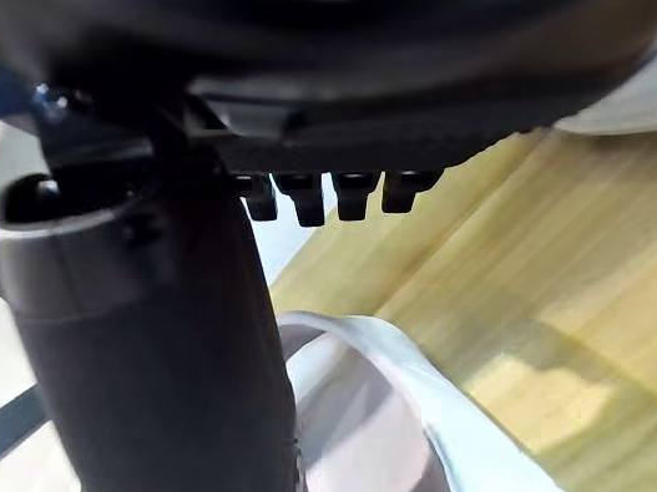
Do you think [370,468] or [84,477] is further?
[370,468]

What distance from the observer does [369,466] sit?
15.3 cm

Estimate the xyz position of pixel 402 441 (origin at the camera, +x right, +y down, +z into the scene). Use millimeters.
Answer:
(28, 76, 144)

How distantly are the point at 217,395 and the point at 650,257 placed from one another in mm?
125

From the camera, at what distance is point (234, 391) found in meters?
0.06

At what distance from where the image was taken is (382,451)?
0.15 meters

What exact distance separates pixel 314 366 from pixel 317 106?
0.497 feet

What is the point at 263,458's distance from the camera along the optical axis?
0.07 m

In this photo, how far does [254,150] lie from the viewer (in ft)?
0.21

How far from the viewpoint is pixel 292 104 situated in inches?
2.09

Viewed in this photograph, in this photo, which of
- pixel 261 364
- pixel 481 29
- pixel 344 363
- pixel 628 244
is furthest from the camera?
pixel 344 363

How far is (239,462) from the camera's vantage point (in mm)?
65

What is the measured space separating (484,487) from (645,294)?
0.231ft

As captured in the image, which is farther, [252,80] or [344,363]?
[344,363]

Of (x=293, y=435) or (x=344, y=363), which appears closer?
(x=293, y=435)

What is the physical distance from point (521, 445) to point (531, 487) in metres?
0.01

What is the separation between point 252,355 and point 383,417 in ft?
0.35

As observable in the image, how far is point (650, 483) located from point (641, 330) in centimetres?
3.9

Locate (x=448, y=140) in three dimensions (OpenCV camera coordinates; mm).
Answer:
(21, -19, 68)

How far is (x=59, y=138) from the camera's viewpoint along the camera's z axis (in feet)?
0.16

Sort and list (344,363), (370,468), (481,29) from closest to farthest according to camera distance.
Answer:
(481,29)
(370,468)
(344,363)

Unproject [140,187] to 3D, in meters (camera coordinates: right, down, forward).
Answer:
(-0.026, -0.008, 0.051)

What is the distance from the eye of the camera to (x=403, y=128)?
0.06 metres
